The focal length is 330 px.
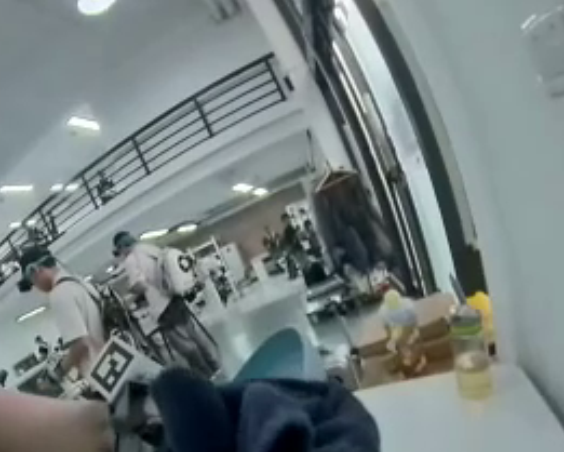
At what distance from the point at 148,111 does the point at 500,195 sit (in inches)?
219.05

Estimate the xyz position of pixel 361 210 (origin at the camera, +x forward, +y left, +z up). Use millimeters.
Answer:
(3216, -764, 162)

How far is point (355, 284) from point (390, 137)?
162.1 cm

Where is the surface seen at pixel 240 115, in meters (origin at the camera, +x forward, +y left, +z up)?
(5.139, 0.596, 1.698)

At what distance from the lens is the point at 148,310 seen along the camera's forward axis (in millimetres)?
2620

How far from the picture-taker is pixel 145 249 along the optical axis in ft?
9.158

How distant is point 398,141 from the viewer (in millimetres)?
2174

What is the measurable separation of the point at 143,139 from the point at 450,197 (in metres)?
4.922

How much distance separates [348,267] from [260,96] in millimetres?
3089

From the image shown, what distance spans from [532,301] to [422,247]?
6.425 ft

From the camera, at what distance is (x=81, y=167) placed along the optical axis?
5.297 metres

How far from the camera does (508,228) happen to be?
21.78 inches

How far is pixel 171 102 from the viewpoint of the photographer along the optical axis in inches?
204.18

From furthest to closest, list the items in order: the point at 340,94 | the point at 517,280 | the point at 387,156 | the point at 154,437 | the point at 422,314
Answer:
1. the point at 340,94
2. the point at 387,156
3. the point at 422,314
4. the point at 517,280
5. the point at 154,437

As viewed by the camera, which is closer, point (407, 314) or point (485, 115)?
point (485, 115)

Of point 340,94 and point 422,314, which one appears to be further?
point 340,94

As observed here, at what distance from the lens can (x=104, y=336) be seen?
1459 mm

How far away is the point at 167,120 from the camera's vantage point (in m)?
5.224

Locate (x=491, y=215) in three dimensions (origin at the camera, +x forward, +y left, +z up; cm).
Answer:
(59.9, -40.0, 4.2)

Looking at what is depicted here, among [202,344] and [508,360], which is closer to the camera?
[508,360]

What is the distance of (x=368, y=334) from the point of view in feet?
3.053

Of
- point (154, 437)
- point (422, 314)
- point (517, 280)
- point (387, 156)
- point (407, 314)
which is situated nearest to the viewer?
point (154, 437)

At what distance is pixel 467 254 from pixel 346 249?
174.7cm
